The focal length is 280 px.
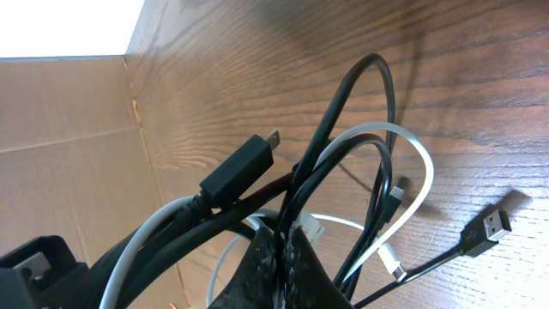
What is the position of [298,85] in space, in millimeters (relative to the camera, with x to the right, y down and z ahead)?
(24, -62, 257)

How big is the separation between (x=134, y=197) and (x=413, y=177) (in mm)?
811

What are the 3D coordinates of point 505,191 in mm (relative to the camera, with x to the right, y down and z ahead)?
(125, 21, 147)

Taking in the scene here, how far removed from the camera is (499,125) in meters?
0.143

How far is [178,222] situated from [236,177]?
20mm

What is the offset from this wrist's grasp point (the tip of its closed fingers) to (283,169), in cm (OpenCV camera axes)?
(1.3, -1.7, 21.0)

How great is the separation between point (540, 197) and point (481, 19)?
94 millimetres

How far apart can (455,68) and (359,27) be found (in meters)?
0.070

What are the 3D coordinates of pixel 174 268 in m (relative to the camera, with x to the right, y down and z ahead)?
(-0.307, 0.364, 0.875)

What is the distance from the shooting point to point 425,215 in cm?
18.6

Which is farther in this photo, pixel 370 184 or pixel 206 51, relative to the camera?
pixel 206 51

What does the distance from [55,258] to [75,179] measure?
72.5 cm

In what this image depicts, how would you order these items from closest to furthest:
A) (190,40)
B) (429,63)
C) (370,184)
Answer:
(429,63)
(370,184)
(190,40)

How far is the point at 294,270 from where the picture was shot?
0.214 feet

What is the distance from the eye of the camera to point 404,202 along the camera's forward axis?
0.197 meters

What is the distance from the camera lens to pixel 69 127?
0.737m

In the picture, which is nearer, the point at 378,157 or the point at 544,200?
the point at 544,200

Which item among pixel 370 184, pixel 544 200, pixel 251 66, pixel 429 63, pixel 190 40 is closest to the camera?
pixel 544 200

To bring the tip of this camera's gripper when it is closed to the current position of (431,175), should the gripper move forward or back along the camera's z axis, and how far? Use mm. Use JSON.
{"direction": "forward", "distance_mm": 80}

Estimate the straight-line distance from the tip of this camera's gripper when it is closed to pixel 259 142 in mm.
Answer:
41

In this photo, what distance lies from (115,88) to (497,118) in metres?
0.893

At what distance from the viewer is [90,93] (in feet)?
2.525

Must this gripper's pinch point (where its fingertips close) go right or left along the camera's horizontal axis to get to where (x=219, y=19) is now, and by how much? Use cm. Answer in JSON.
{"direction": "left", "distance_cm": 6.5}

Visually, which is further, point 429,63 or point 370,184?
point 370,184

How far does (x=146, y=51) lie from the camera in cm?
62.3

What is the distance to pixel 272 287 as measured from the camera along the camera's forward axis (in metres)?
0.064

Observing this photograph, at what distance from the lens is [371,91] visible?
198 mm
